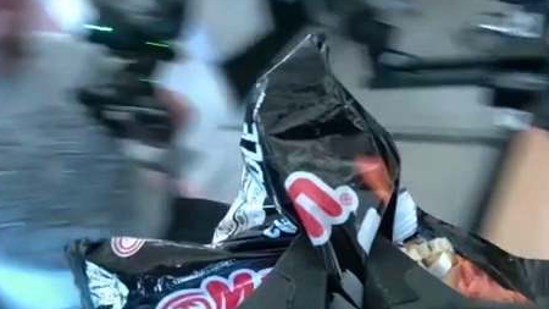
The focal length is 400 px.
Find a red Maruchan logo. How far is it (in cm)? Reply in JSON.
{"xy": [325, 204], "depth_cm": 8.9}
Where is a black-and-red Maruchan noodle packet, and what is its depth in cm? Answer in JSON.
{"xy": [156, 280], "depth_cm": 10.9}
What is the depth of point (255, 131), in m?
0.100
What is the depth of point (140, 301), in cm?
10.9
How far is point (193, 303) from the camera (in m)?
0.105
